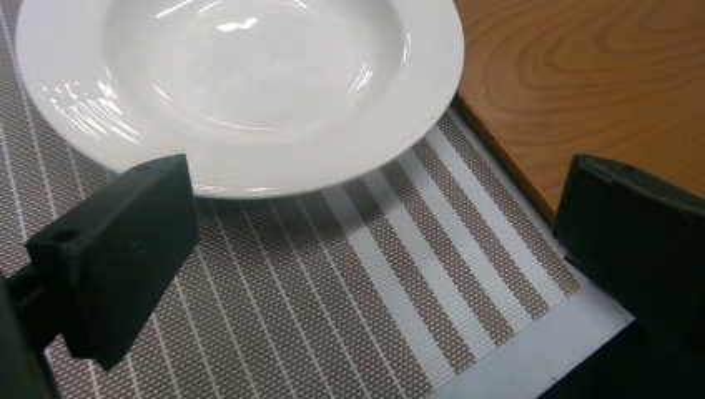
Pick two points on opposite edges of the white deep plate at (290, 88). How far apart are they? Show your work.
Real size ≈ 18.1 cm
Opposite edges: (32, 98), (451, 98)
Size in pixels = 451 - 32 = 419 px
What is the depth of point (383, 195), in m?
0.18
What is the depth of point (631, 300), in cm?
7.2
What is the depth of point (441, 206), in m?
0.18
